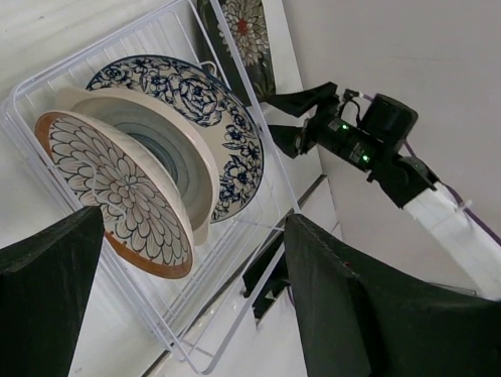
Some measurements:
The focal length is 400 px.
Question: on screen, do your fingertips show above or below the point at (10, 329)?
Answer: above

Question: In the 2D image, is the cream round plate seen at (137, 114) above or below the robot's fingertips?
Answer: above

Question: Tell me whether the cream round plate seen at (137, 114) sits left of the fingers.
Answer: yes

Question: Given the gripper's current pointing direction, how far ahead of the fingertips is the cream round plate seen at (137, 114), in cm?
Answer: 20.2

